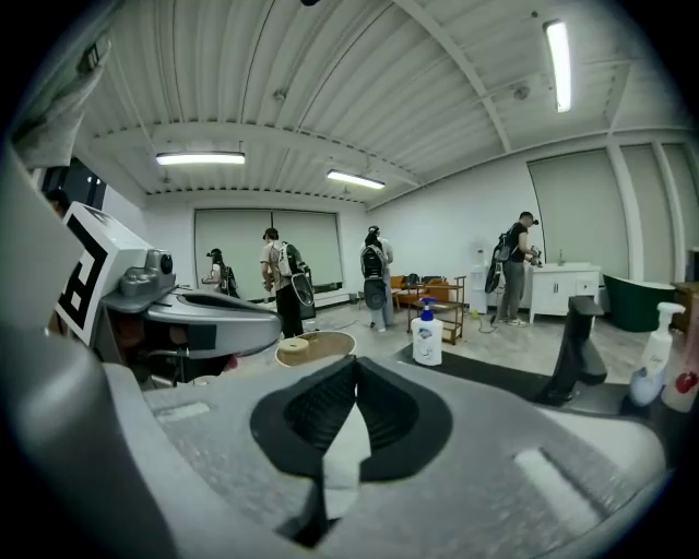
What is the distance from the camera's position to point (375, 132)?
1.966 meters

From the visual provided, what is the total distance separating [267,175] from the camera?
274.4 centimetres

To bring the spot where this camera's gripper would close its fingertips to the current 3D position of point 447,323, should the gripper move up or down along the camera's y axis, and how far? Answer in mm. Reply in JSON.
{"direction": "down", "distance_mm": 614}

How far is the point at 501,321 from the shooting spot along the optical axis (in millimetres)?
2052

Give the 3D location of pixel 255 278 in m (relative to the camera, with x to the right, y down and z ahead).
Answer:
(-2.314, 0.080, 3.597)

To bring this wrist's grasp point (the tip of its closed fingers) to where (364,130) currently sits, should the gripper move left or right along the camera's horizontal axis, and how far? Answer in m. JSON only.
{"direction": "right", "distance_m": 0.168}

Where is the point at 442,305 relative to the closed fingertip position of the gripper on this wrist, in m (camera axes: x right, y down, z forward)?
(1.200, 0.340, 1.922)

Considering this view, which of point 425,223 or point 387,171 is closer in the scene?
point 387,171

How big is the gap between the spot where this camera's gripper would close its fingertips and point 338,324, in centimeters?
303.8

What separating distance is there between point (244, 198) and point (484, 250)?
16.803 feet

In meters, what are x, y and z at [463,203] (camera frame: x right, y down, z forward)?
(2.215, -1.441, 2.811)

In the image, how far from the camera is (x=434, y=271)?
139.79 inches

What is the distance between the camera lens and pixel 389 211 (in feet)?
14.523

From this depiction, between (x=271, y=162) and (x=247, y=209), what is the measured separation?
1491mm

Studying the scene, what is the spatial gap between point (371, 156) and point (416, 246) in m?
2.265

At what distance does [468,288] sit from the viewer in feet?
9.387

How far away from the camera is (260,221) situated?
11.769 feet

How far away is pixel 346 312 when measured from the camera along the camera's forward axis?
376.7 centimetres

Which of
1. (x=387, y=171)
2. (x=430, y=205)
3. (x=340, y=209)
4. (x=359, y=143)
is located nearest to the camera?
(x=359, y=143)

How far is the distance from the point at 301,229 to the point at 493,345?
14.553 ft

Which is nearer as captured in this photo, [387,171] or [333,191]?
[387,171]

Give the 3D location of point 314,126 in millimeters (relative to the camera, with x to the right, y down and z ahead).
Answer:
(-517, -1991, 1735)

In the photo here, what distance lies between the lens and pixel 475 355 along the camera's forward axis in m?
1.452

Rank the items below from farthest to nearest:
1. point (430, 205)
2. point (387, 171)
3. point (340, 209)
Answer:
1. point (340, 209)
2. point (430, 205)
3. point (387, 171)

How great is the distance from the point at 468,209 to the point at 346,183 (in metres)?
2.686

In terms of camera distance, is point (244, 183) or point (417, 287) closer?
point (417, 287)

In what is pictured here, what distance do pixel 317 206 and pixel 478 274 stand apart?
156.81 inches
